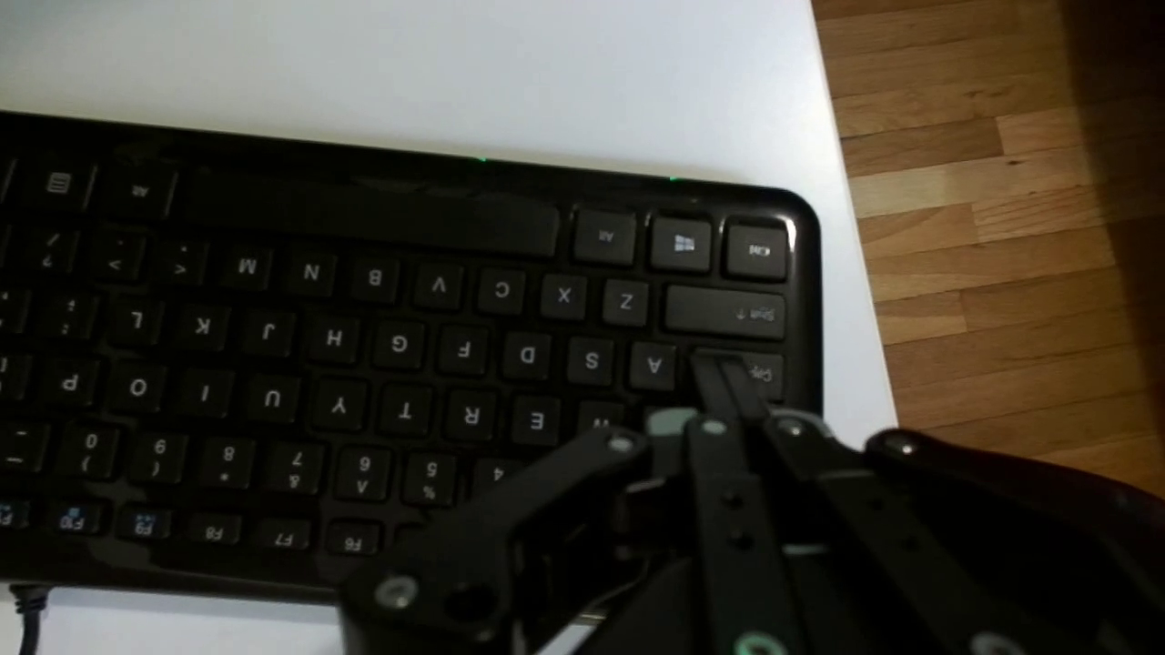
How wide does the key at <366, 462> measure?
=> About 1.5 cm.
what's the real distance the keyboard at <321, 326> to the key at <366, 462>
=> My estimate is 4.2 cm.
